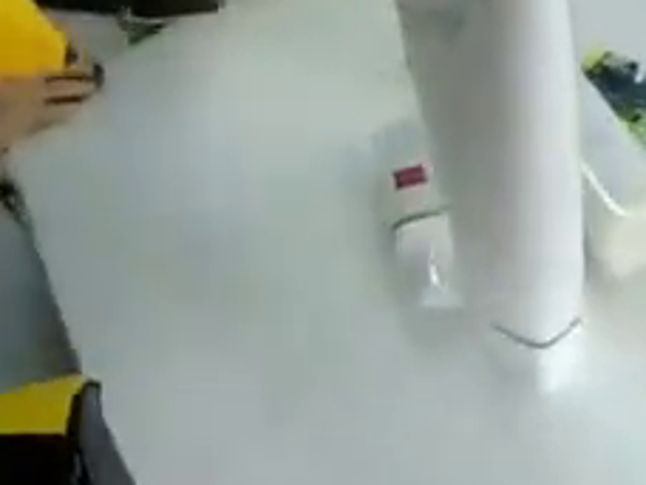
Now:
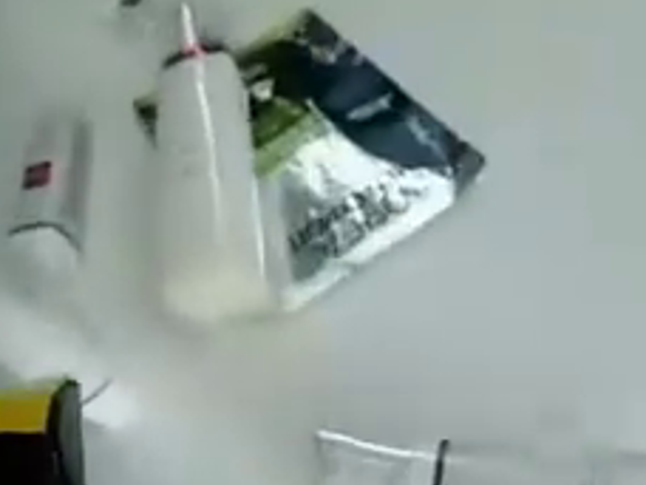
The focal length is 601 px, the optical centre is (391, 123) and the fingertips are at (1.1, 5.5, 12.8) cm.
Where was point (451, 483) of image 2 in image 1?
out of view
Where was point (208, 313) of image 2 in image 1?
[624, 268]
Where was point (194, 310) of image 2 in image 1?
[617, 267]
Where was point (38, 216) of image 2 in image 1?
[423, 208]
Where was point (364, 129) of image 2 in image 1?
out of view
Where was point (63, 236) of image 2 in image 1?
[455, 223]
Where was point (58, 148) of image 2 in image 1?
[420, 155]
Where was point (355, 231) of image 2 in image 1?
out of view
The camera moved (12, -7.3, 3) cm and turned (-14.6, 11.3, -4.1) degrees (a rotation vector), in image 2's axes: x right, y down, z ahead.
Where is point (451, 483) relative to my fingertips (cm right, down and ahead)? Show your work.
In image 1: out of view, so can't triangulate
Estimated depth: about 15.7 cm
Right of the camera: about 1.8 cm
Down from the camera: about 10.9 cm
From the fingertips = (right, down, depth) - fingertips = (1.8, 10.9, 15.7) - (1.1, 5.5, 12.8) = (0.7, 5.4, 2.9) cm
Would closing now pinch that exact spot? no
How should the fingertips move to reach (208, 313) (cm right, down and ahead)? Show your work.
In image 1: (624, 268)
Lens distortion: too large to triangulate
Estimated depth: about 21.7 cm
Right of the camera: about -7.1 cm
Down from the camera: about 7.4 cm
From the fingertips = (right, down, depth) - fingertips = (-7.1, 7.4, 21.7) - (1.1, 5.5, 12.8) = (-8.2, 1.9, 8.9) cm
Would closing now pinch that exact spot? no
